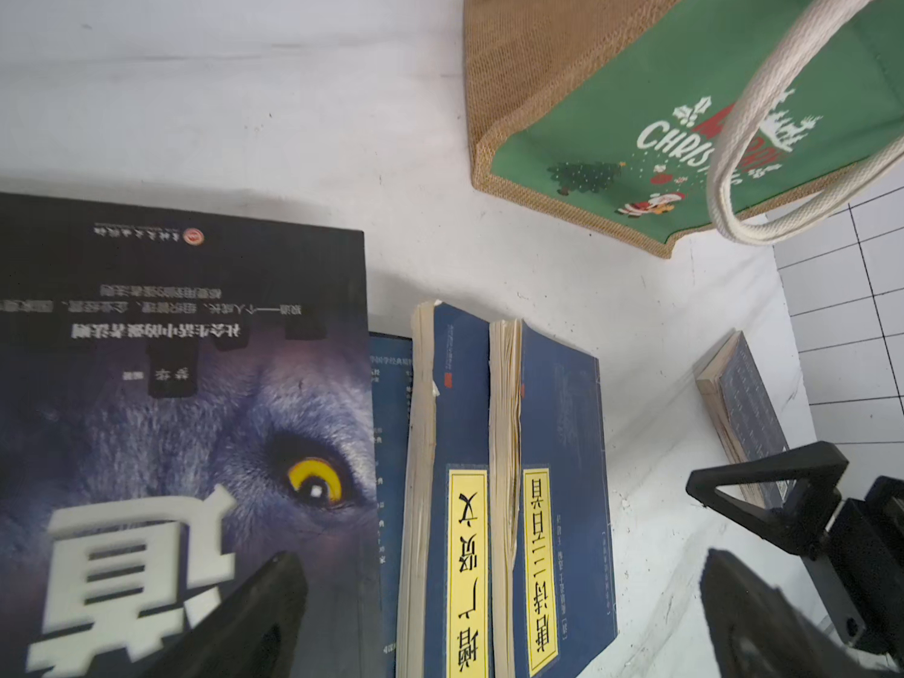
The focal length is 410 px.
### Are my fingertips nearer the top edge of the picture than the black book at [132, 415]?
No.

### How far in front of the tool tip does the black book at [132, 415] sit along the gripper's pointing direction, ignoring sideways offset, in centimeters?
4.8 cm.

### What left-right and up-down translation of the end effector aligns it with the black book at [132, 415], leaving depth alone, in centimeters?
Left by 12.0 cm, up by 0.6 cm.

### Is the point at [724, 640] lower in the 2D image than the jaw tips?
Yes.

